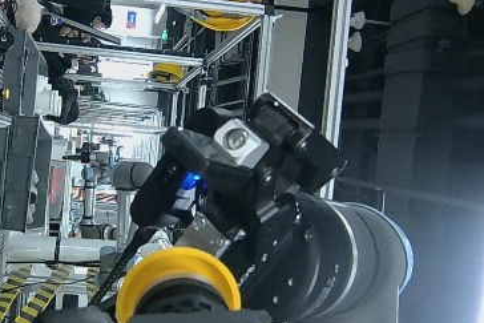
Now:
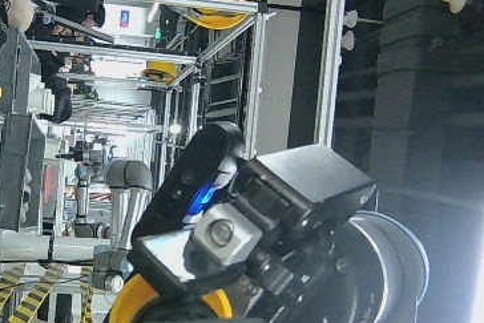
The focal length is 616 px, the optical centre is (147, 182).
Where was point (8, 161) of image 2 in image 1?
[16, 162]
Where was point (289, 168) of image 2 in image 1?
moved
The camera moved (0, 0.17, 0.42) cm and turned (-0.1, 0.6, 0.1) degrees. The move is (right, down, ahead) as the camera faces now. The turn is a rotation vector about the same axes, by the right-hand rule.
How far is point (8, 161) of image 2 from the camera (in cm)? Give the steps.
Match in image 1: (16, 162)
Lens distortion: small
With the camera's turn undone = (16, 162) rotated by (0.1, -0.6, -0.1) degrees = (9, 161)
Disparity in x = 9 - 8 = 1 px, too small to triangulate
Estimated depth: about 209.3 cm
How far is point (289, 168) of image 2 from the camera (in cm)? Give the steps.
Match in image 1: it moved, so can't triangulate
Estimated depth: about 21.5 cm
